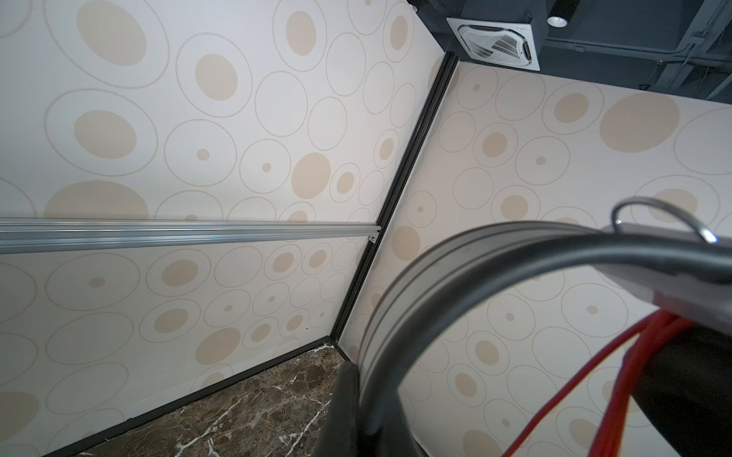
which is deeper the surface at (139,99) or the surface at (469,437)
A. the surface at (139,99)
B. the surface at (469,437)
B

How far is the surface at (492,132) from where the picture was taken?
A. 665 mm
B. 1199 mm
A

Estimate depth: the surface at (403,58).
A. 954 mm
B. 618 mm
B

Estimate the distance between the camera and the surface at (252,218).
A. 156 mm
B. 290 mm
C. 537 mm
C

